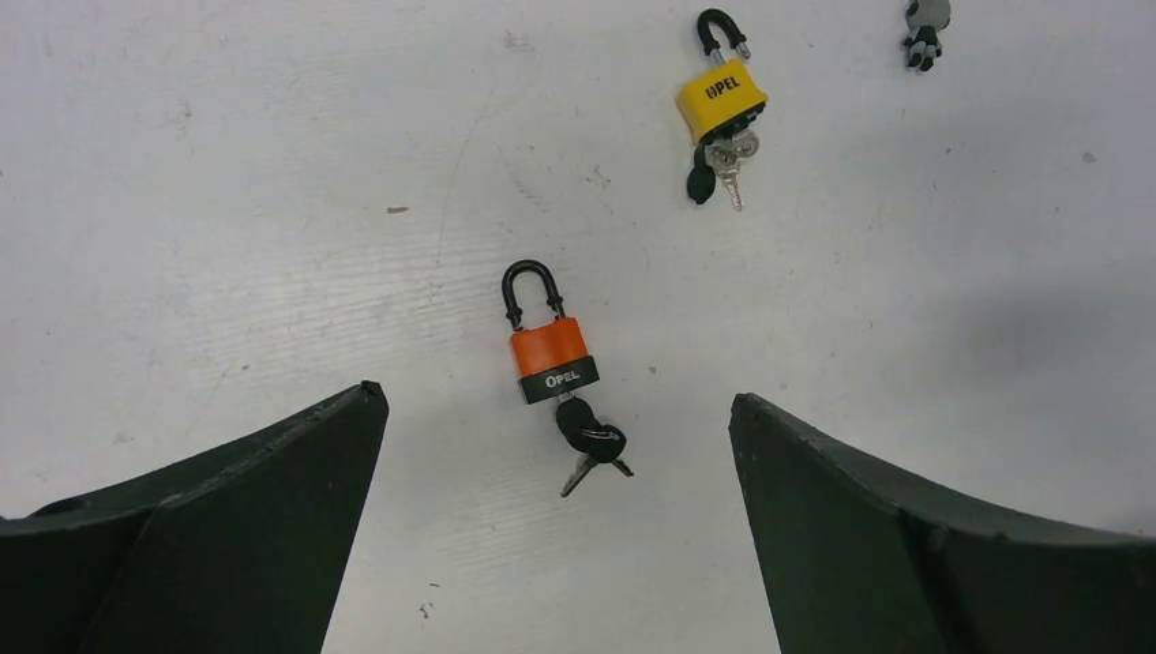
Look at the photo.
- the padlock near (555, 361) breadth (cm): 3.7
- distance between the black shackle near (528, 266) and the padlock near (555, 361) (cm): 6.2
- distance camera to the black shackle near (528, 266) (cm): 36.1
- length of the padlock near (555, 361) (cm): 8.4
